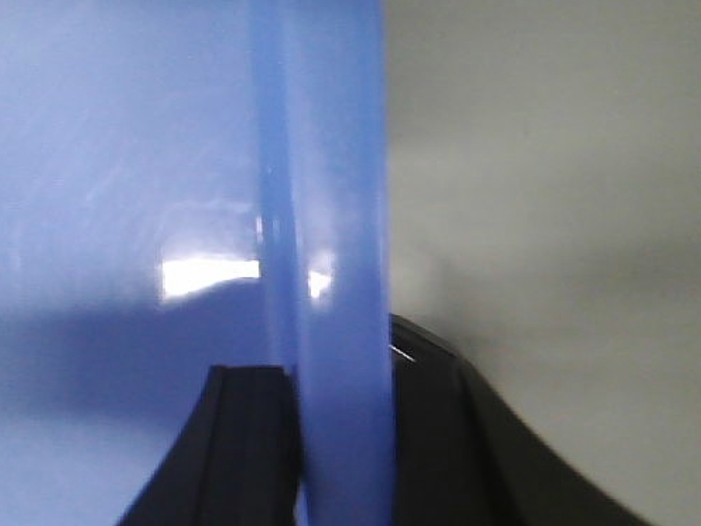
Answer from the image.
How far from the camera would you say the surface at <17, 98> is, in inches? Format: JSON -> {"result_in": 5.9}
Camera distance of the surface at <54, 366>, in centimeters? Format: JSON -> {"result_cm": 16.3}
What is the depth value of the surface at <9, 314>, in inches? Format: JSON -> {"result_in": 6.3}
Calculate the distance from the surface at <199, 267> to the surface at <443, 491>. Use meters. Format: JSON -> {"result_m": 0.088}
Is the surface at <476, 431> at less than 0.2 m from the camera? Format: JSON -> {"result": true}
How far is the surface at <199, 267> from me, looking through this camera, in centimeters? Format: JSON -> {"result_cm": 15.9}
